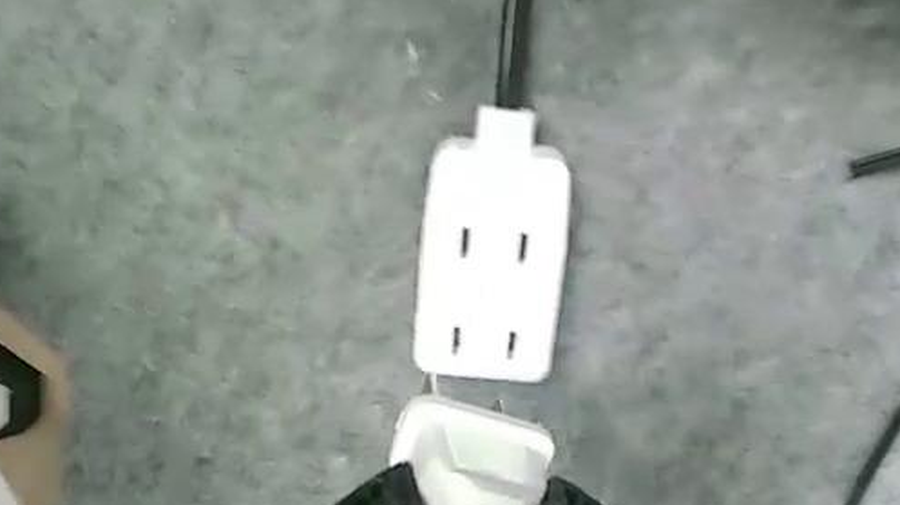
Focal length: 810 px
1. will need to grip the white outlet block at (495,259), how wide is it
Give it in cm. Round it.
Around 3 cm, I'd say.
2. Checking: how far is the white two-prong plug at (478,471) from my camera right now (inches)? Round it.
Approximately 5 in.
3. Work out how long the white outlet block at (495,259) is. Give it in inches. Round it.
Roughly 2 in.
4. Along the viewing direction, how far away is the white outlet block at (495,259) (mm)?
It's roughly 166 mm from the lens.
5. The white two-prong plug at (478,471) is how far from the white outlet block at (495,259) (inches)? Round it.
I get 2 in.
